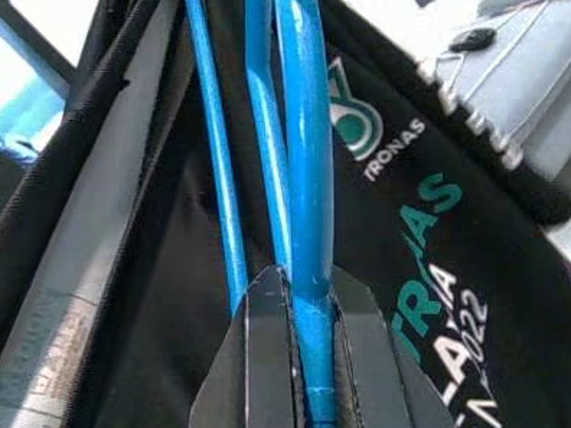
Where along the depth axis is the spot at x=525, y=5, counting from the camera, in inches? 41in
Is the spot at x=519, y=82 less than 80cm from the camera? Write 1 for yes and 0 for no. 0
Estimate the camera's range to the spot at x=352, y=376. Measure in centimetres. 8cm
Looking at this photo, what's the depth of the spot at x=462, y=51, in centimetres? 106cm
